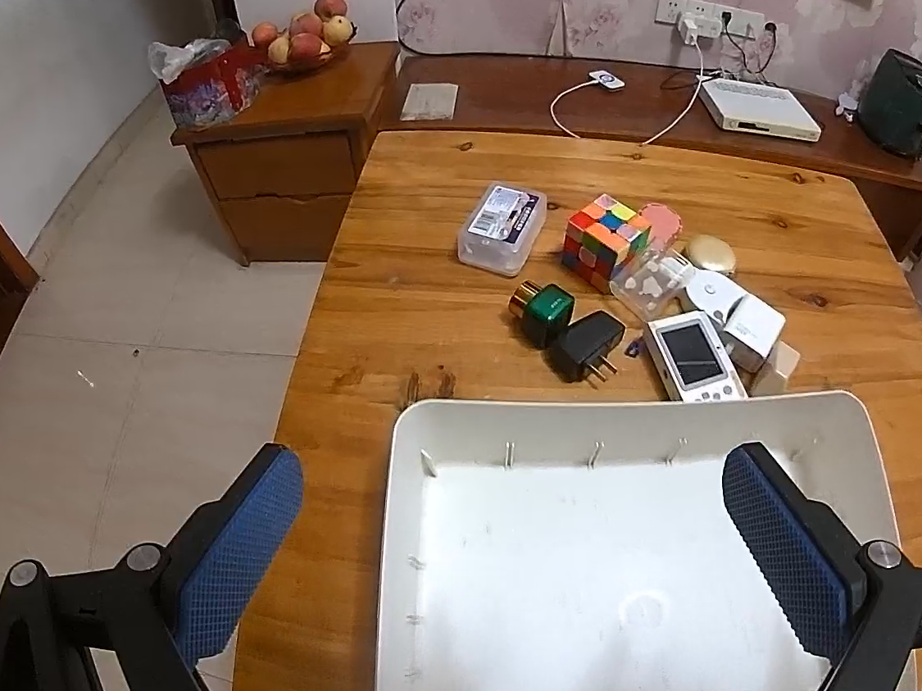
If you covered the half of the photo that does show the colour cube at (604,234), which half would stay visible, left or right?
Answer:
left
If arms enter from the left and right edges of the photo and the nearer arm always does the grasp, should the right arm take the colour cube at (604,234)?
Answer:
yes
If the photo were read like a map with north at the top, which of the black plug adapter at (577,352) or the colour cube at (604,234) would be further north?
Answer:
the colour cube
